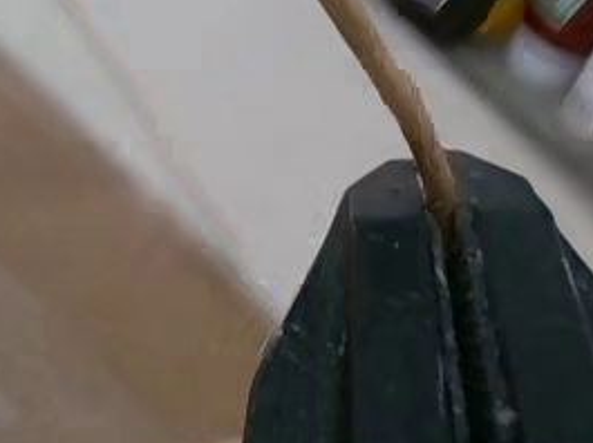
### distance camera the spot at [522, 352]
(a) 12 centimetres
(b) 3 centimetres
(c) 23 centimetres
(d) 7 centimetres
d

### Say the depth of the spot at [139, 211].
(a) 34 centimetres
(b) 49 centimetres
a

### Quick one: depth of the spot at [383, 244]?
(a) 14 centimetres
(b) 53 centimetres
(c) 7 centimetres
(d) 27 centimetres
c

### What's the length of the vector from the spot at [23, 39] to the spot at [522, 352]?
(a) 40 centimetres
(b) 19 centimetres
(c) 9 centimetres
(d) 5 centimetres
a

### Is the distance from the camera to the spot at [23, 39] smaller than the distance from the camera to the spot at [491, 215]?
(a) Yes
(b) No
b

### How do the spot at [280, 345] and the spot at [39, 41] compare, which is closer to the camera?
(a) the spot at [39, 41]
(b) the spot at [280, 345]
b

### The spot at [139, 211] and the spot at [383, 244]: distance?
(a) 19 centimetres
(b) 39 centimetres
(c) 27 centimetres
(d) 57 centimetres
c

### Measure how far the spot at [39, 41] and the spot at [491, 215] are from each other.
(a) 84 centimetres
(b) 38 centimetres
b

